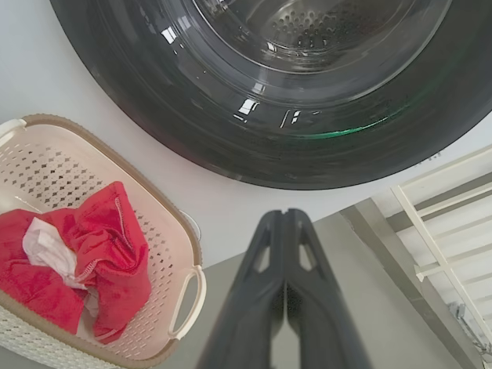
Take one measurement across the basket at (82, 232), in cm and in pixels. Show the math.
Real span: about 23.2 cm
Edge pixels: (3, 346), (129, 166)
Span in the image = sqrt((129 - 3)^2 + (346 - 166)^2) = 220 px
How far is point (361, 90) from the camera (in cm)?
41.8
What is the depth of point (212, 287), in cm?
71.6
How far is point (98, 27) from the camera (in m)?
0.371
